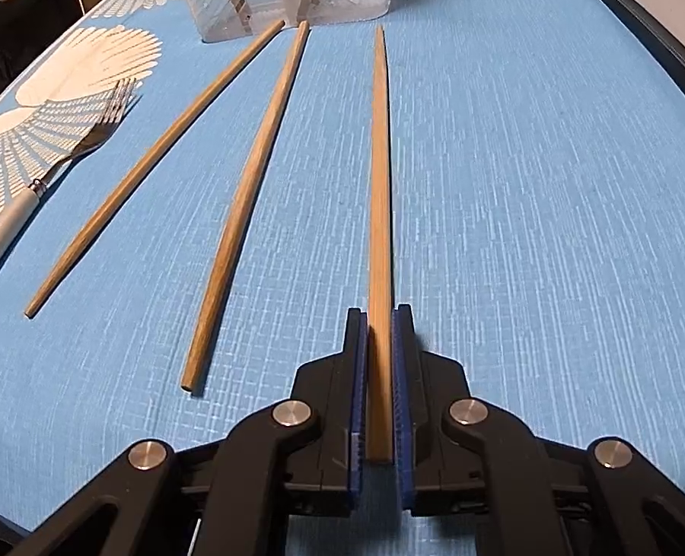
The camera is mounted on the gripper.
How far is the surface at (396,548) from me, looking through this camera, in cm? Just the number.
9.8
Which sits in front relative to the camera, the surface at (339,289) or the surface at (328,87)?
surface at (339,289)
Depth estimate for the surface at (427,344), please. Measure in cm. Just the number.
13.1
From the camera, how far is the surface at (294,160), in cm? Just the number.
18.8
